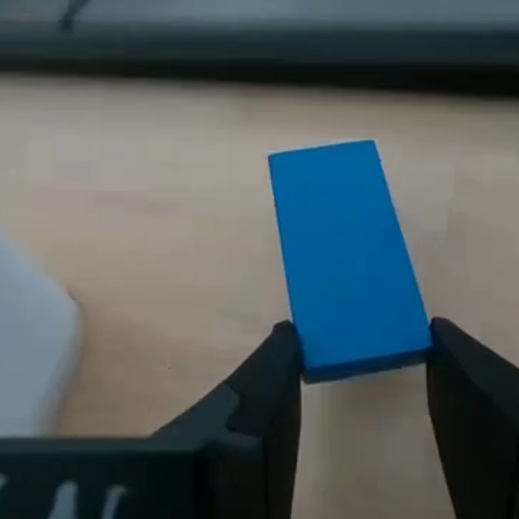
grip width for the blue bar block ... 29 millimeters
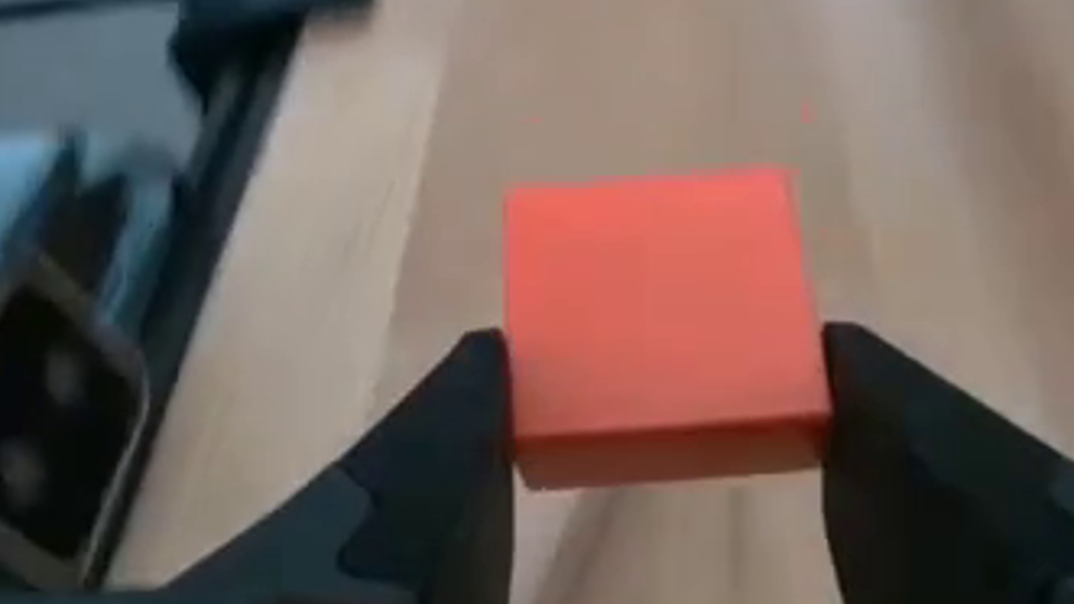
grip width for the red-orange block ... 29 millimeters
